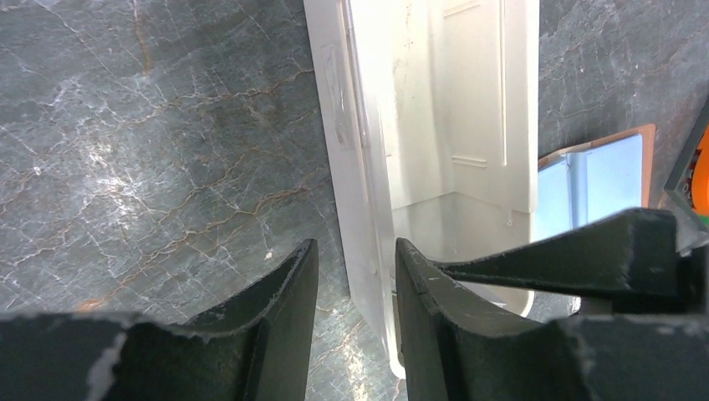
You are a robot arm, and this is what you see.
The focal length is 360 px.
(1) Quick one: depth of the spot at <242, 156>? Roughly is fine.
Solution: 0.18 metres
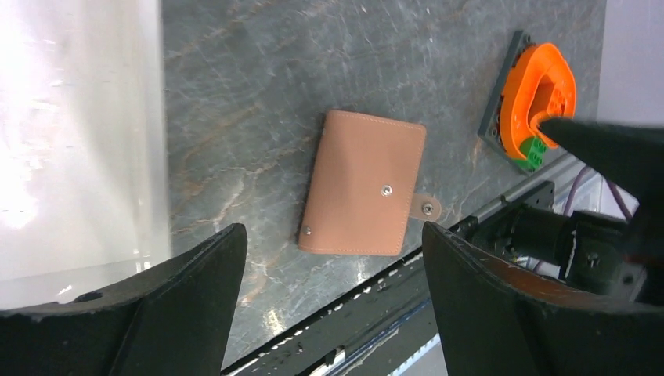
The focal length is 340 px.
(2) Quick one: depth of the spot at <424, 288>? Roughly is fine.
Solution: 0.37 metres
